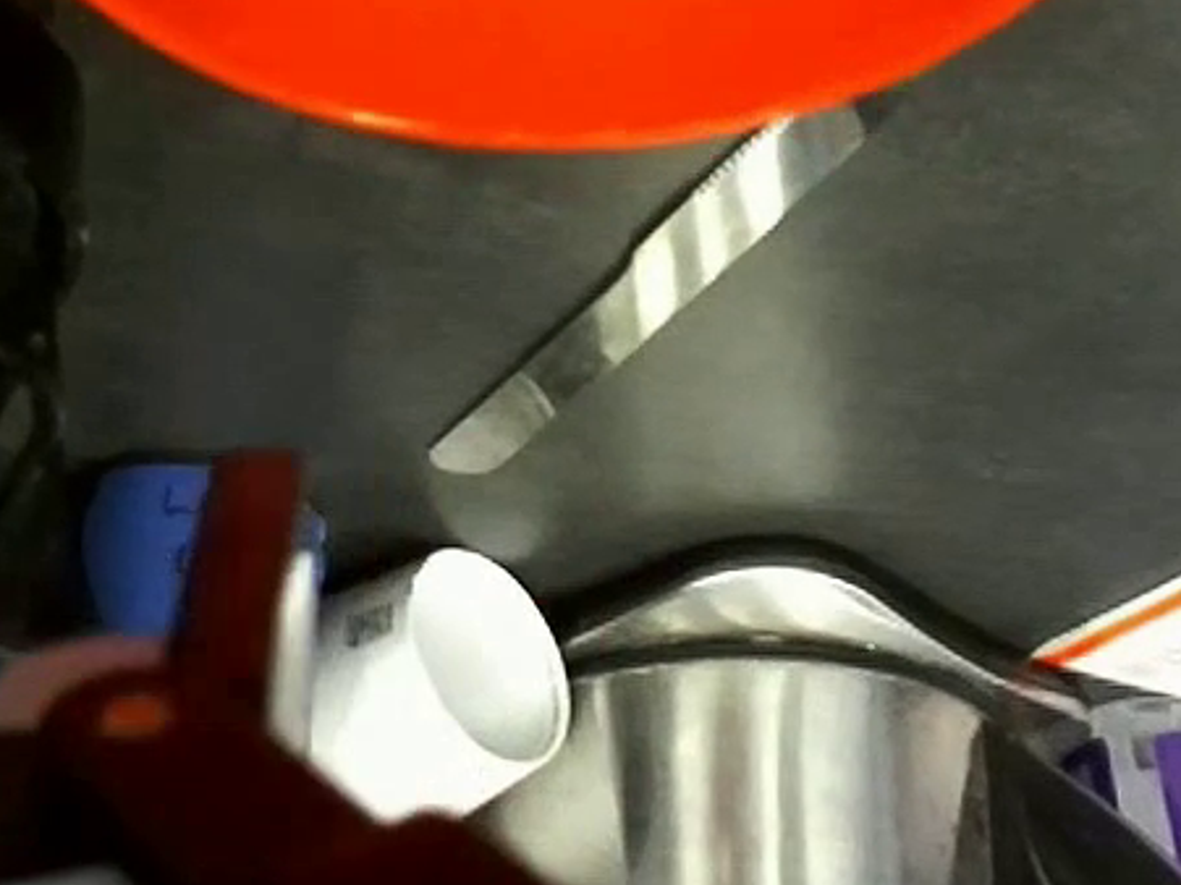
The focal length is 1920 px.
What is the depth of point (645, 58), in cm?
25.9
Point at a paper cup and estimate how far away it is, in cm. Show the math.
Position in the image: (441, 710)
Edge pixels: (381, 579), (480, 805)
Apparent size = √((480 − 381)² + (805 − 579)²) = 247 px
Physical size ≈ 5.5 cm
Depth = focal length × physical size ÷ apparent size = 1920 × 5.5 ÷ 247 = 42.8 cm
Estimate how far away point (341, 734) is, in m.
0.424
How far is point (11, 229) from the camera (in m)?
0.283
